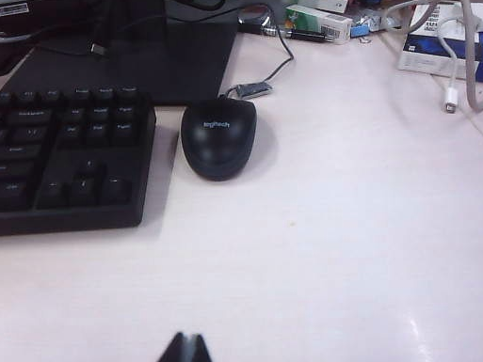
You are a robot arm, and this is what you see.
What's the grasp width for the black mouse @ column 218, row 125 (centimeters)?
About 5.8cm.
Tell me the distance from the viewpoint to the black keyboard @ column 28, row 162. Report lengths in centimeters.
About 29.9cm.
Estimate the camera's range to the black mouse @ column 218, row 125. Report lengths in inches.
About 13.0in.
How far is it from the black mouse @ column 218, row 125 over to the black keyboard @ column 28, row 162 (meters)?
About 0.138m.
